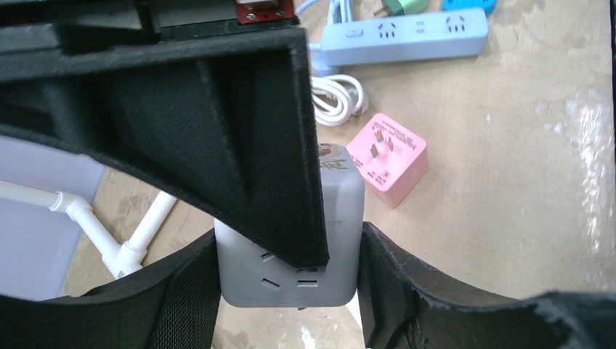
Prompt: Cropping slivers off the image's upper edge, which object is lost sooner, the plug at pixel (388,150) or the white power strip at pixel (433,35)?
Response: the white power strip

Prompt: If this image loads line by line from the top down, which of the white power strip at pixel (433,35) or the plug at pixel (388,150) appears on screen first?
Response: the white power strip

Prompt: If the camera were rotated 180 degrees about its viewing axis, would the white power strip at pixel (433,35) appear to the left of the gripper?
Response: yes

